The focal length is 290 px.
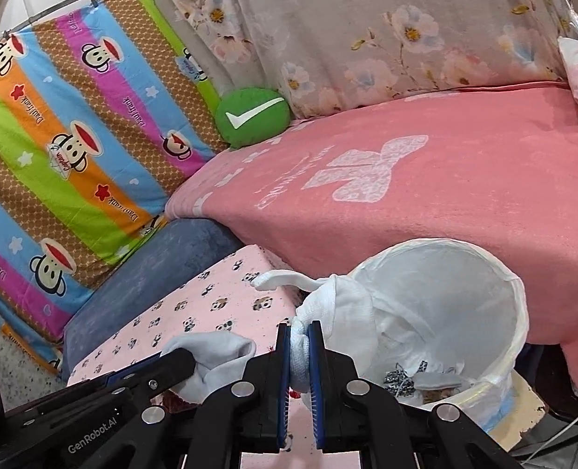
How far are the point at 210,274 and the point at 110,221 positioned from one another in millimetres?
672

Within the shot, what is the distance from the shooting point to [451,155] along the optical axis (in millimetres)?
455

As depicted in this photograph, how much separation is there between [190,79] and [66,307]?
1.115 metres

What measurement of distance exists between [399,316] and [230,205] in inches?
20.80

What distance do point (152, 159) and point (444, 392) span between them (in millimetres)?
1229

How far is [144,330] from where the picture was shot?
53.8 centimetres

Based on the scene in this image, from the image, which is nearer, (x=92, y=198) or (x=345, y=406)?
(x=345, y=406)

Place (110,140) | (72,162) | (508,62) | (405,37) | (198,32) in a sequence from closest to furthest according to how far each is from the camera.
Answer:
(508,62)
(405,37)
(72,162)
(110,140)
(198,32)

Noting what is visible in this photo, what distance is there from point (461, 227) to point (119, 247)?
44.99 inches

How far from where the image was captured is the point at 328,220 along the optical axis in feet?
1.620

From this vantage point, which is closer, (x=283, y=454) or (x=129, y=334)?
(x=283, y=454)

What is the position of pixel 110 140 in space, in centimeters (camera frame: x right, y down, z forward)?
(-69.5, -38.7, 93.5)

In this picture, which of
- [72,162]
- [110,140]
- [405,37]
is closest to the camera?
[405,37]

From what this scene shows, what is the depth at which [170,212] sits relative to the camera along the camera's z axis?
1.142 metres

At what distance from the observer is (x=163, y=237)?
1.053 meters

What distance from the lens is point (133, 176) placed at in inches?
40.62

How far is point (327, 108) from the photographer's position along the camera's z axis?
3.789 ft

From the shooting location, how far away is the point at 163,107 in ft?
3.548

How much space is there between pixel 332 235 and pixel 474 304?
0.870 feet

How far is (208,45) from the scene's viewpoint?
3.605ft

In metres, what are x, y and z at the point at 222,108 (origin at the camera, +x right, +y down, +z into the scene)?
(-0.319, -0.608, 1.263)

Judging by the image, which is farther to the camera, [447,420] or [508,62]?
[508,62]

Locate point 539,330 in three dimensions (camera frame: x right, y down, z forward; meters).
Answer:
(0.366, 0.128, 0.284)
